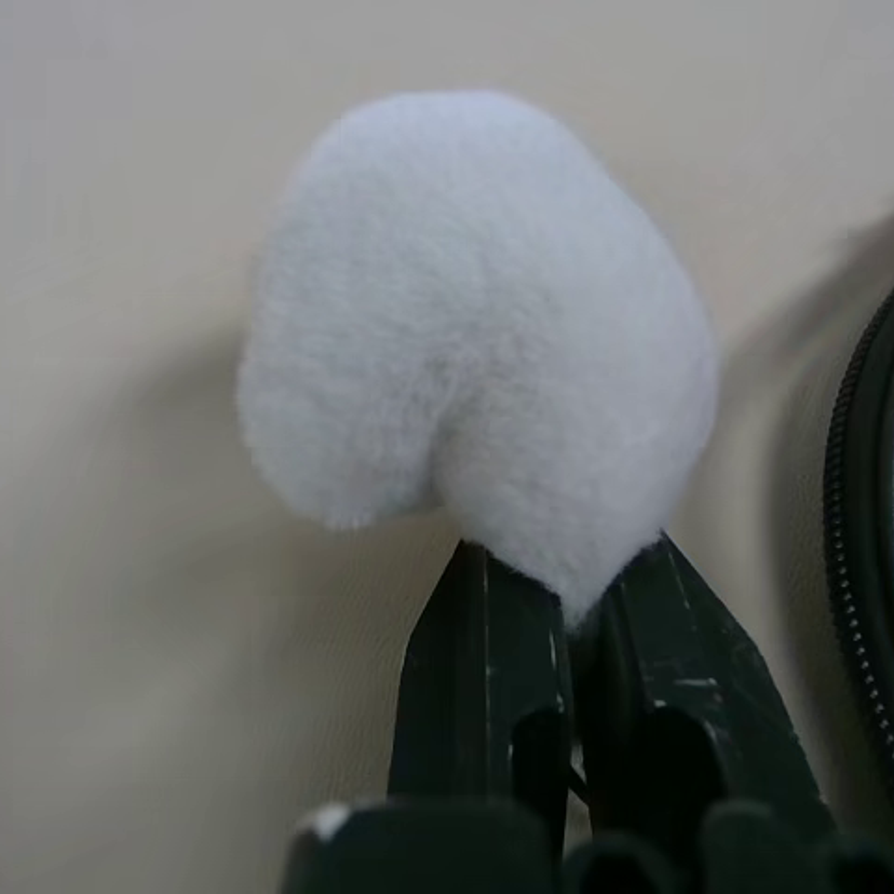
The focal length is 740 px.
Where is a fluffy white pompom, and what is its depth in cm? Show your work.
Location: (483, 339)
Edge pixels: (266, 249), (708, 428)
Span in pixels = √((708 − 266)² + (428 − 249)²) = 477 px
Actual span ≈ 4.7 cm
Distance from the camera = focal length × actual span ÷ span in pixels = 740 × 4.7 ÷ 477 = 7.3 cm
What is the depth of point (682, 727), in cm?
6.0
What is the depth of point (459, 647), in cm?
6.3
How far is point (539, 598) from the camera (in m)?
0.066
